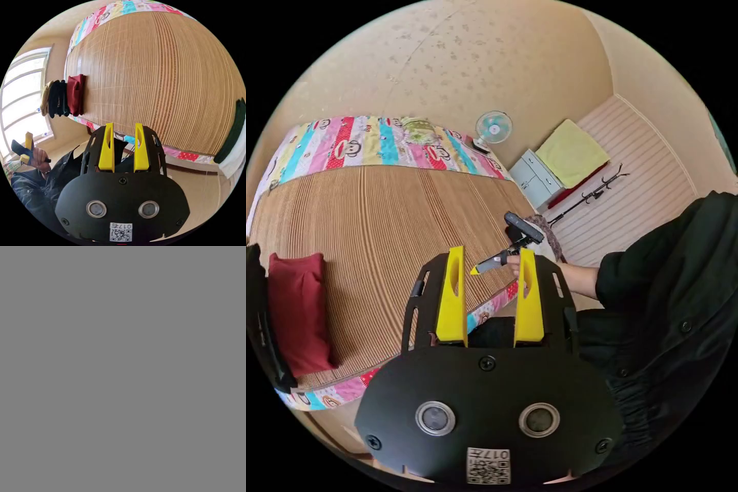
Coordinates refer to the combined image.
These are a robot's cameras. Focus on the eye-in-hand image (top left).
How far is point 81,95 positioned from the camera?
11.38 inches
